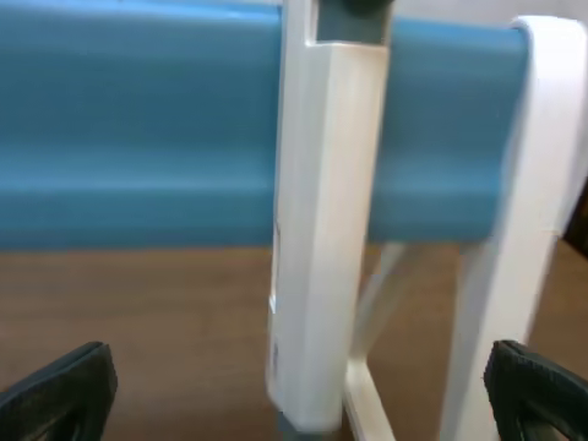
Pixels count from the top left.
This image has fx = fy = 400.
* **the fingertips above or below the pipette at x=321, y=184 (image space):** Below.
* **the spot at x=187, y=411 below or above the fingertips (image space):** Below.
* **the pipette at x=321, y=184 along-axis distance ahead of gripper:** 43 millimetres.
